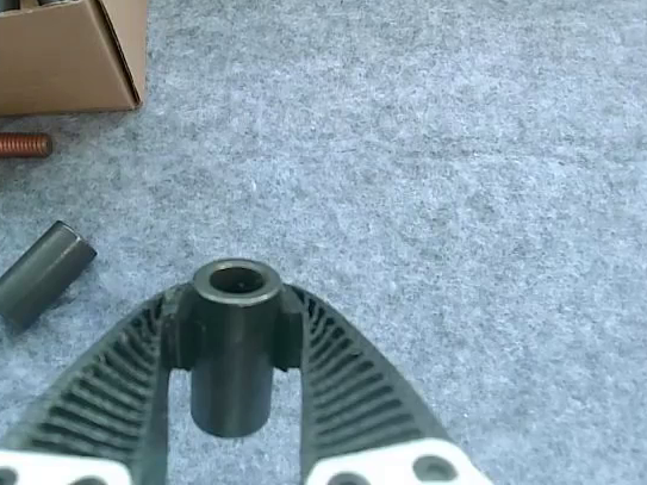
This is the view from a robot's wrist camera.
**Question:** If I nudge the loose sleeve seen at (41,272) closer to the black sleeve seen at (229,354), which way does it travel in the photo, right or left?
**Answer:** right

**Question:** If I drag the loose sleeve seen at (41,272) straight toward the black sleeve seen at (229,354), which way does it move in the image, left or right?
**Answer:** right

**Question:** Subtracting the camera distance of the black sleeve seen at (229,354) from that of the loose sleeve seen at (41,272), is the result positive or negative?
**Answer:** positive

